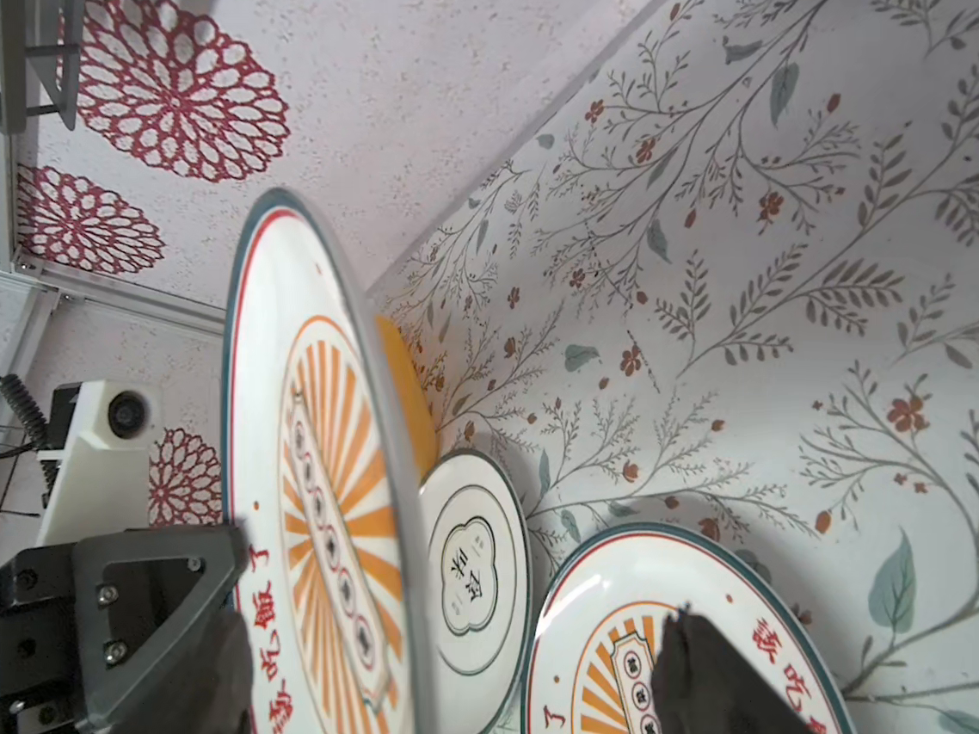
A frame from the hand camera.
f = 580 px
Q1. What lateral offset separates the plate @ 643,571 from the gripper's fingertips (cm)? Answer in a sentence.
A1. In the left-right direction, the plate @ 643,571 is displaced from the claw by 9.3cm to the right.

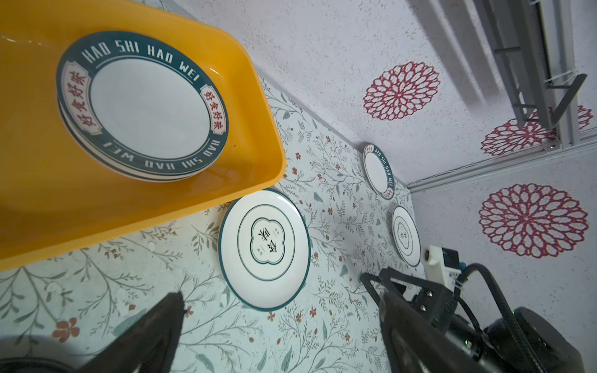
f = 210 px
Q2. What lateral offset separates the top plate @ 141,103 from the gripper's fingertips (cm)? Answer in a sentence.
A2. In the left-right direction, the top plate @ 141,103 is displaced from the claw by 16.5cm to the left.

